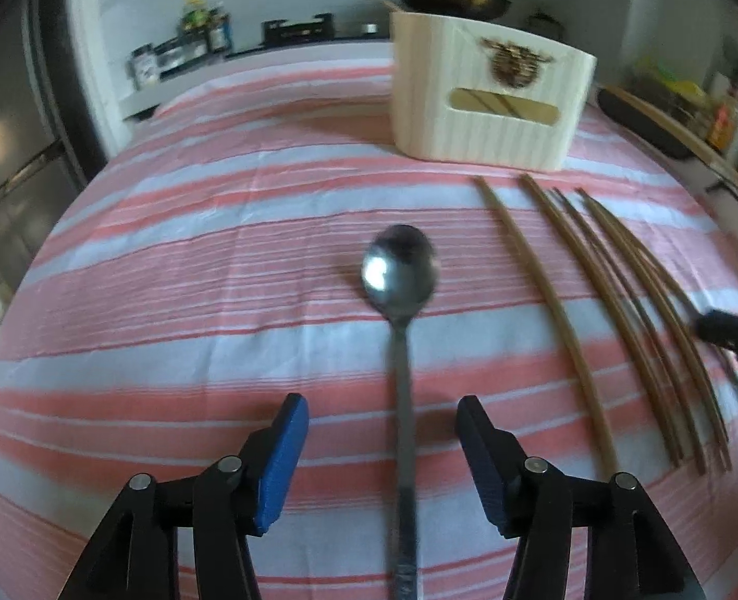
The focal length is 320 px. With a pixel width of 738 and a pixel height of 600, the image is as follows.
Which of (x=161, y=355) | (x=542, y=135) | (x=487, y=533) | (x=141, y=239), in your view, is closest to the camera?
(x=487, y=533)

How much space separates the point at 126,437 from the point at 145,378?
3.2cm

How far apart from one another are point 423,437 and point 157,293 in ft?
0.541

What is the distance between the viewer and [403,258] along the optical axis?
0.147 metres

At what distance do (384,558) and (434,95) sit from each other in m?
0.272

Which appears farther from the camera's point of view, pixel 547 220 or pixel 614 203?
pixel 614 203

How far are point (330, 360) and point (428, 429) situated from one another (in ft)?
0.165

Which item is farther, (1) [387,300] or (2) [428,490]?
(1) [387,300]

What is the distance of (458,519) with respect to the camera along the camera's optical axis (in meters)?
0.093

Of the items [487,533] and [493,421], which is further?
[493,421]

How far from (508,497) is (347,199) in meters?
0.193

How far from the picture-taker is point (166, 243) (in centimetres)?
19.0

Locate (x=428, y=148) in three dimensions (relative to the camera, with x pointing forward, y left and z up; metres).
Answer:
(0.238, -0.047, 0.124)

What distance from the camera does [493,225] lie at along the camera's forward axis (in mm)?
193

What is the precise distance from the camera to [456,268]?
0.169 m

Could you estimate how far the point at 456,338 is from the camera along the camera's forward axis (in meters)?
0.142

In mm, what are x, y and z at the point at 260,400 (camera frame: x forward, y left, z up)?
(124, 46, -41)

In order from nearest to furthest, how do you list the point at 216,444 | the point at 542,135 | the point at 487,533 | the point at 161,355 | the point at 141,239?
the point at 487,533 < the point at 216,444 < the point at 161,355 < the point at 141,239 < the point at 542,135

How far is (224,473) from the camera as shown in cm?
6.8

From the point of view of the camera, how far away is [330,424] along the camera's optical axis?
0.388 ft

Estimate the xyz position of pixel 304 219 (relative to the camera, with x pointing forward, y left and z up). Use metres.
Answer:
(0.196, 0.041, 0.051)

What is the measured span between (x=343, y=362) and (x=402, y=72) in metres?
0.224

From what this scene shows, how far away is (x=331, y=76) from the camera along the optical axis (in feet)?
1.499
